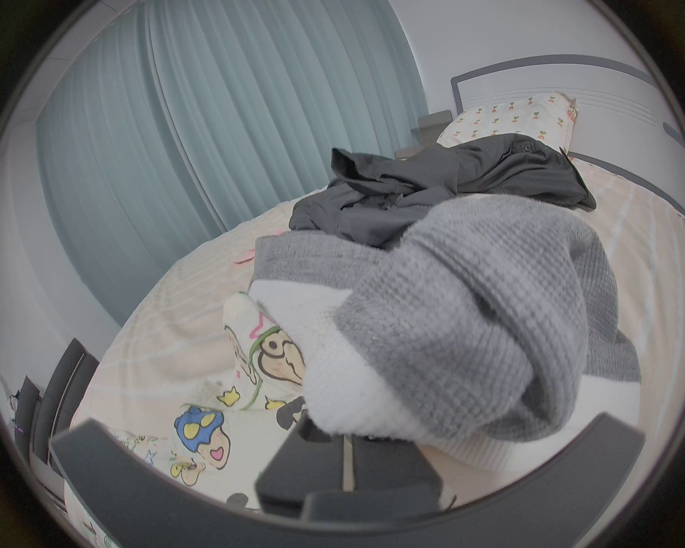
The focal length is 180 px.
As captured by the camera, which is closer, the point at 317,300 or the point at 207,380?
the point at 317,300

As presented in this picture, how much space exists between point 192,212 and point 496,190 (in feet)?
4.863

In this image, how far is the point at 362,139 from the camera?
3.524 feet

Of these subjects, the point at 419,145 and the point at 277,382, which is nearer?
the point at 277,382

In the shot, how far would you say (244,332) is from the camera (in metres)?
0.112

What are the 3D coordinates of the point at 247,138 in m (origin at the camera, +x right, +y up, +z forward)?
(-0.573, 0.821, 0.876)

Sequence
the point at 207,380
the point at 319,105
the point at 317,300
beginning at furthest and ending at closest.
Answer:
the point at 319,105 > the point at 207,380 > the point at 317,300

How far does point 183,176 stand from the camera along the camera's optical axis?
33.79 inches

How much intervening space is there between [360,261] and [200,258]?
807 millimetres

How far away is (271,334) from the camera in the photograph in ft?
0.346

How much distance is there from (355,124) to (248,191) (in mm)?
829

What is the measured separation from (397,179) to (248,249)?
1.331ft

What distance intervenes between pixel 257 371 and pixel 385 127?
1519 millimetres

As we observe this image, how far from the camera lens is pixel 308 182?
1.114 meters

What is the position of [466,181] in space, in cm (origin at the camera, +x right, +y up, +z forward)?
(20.6, 15.3, 24.9)

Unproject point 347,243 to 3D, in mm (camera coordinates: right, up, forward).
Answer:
(4, 21, 121)

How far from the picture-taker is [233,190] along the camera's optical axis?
1.000 m

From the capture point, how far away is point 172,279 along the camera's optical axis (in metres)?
0.570

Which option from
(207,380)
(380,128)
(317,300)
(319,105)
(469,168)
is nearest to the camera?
(317,300)

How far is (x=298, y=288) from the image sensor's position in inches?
4.66

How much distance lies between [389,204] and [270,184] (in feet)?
3.674

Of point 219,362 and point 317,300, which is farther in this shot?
point 219,362

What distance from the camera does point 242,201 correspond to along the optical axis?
1046mm
